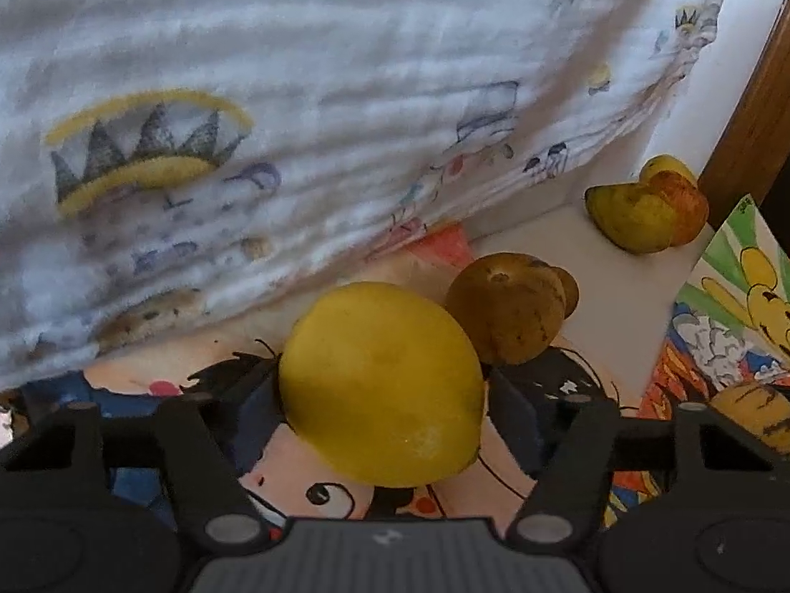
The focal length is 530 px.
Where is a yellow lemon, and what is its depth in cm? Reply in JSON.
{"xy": [378, 377], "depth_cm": 12.1}
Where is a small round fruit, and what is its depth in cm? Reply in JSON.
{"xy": [509, 299], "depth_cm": 19.3}
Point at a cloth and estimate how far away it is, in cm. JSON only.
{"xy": [167, 34], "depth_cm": 6.9}
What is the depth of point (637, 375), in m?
0.24
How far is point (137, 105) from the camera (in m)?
0.07
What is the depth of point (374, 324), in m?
0.13
